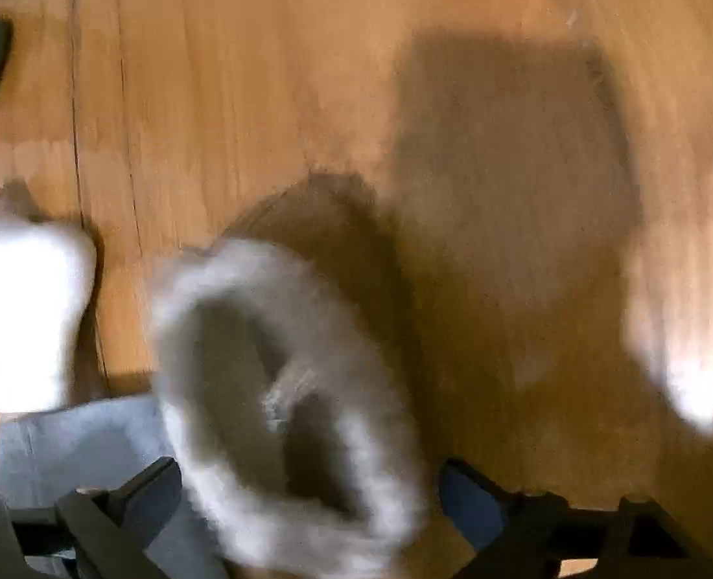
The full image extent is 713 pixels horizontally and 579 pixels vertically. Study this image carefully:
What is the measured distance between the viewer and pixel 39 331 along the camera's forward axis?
0.957 ft

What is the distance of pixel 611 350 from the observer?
19.6cm

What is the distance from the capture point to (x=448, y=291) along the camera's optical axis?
22.9cm

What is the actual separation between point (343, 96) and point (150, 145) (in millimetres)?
151

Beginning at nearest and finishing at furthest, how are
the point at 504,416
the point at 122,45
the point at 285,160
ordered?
the point at 504,416 < the point at 285,160 < the point at 122,45

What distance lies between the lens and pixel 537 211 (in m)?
0.209

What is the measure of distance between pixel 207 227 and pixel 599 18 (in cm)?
25.0

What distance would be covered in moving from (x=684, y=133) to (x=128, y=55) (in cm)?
36.9

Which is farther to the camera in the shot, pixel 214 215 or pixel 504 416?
pixel 214 215

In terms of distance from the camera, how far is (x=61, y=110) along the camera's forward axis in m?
0.361

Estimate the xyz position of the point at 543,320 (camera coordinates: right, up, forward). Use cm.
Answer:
(8.4, -1.2, 21.0)

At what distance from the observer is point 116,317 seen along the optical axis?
33.2 centimetres

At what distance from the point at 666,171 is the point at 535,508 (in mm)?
170

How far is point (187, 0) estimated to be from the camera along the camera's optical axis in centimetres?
29.6

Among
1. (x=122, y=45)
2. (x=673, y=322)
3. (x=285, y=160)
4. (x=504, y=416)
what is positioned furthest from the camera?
(x=122, y=45)

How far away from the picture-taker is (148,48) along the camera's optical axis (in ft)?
1.033

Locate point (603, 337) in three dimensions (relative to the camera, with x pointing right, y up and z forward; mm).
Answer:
(109, -18, 198)

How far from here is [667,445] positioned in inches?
7.19

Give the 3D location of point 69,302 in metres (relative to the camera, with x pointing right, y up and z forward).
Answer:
(-0.200, -0.004, 0.304)

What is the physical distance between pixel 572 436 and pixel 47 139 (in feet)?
1.516

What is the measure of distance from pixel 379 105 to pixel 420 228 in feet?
0.222

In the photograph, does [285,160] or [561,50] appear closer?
[561,50]

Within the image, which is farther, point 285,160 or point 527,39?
point 285,160
